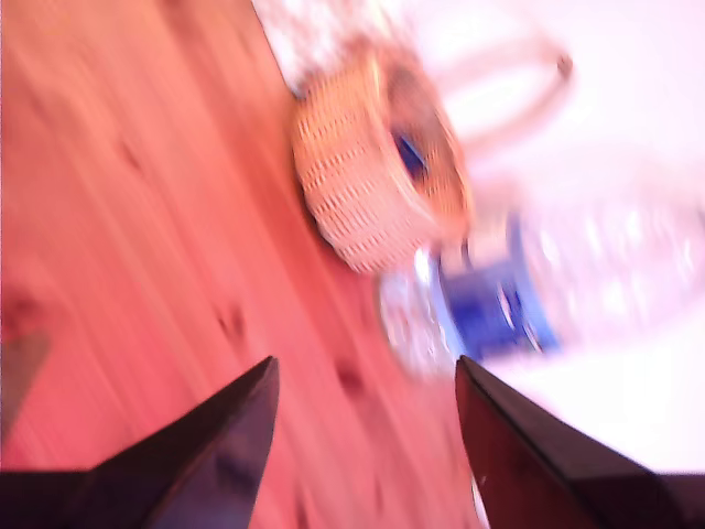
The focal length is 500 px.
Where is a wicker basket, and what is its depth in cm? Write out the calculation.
Position in the image: (376, 209)
Edge pixels: (338, 73), (416, 249)
Apparent size = √((416 − 338)² + (249 − 73)²) = 193 px
Physical size ≈ 18.4 cm
Distance from the camera = focal length × physical size ÷ apparent size = 500 × 18.4 ÷ 193 = 47.7 cm
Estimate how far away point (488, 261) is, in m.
0.474
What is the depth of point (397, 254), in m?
0.509
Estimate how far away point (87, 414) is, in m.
0.285
